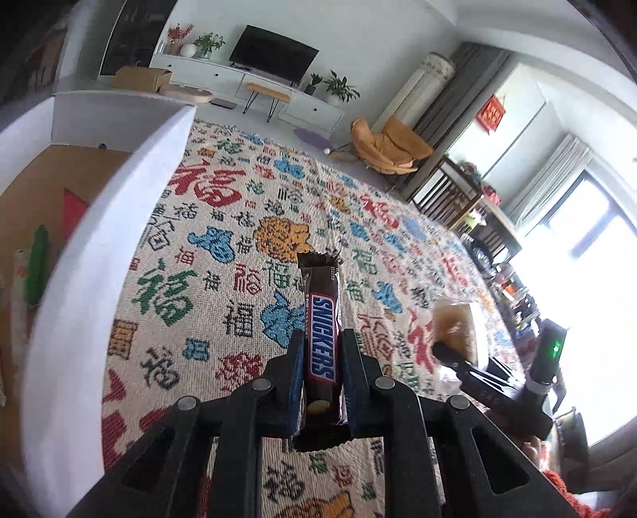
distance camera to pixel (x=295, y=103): 218 centimeters
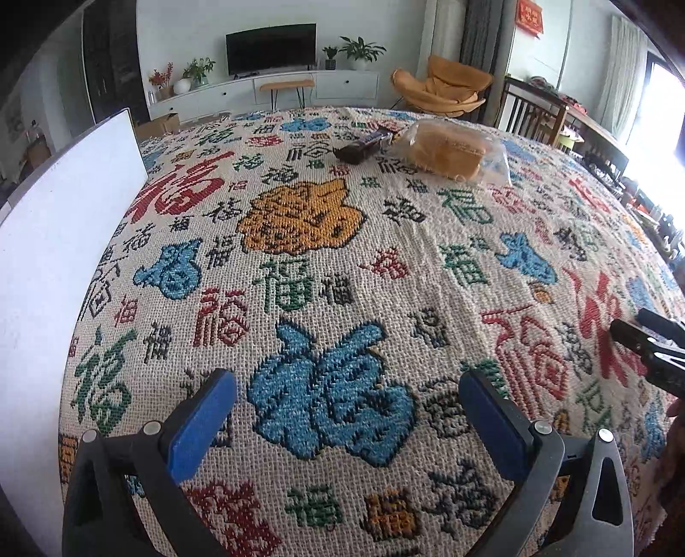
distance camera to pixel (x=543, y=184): 27 centimeters
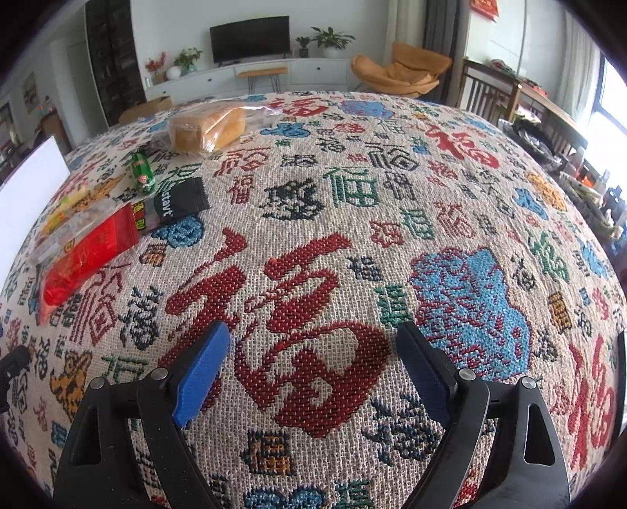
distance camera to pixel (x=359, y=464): 8 centimeters
